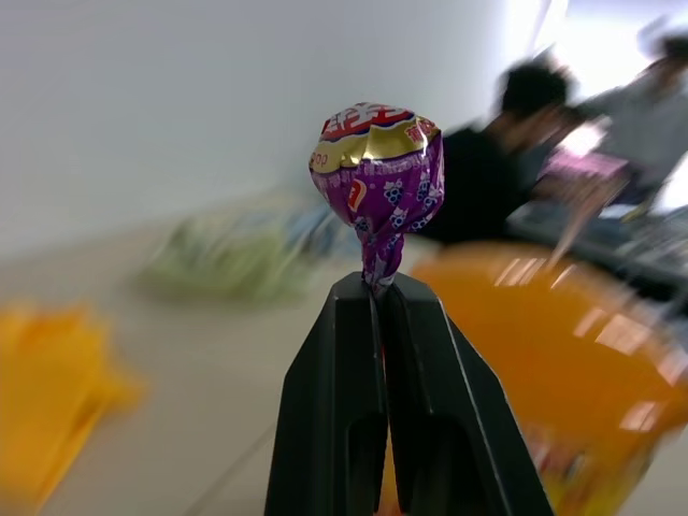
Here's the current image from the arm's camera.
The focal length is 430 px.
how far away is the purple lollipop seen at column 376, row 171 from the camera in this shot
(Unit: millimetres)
About 81 millimetres
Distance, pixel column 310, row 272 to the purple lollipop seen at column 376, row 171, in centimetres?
About 42.2 centimetres
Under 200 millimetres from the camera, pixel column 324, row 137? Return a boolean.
True
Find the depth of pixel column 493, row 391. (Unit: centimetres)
About 6.4 centimetres
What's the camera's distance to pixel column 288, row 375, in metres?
About 0.068 metres
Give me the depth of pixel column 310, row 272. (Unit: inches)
About 19.7 inches
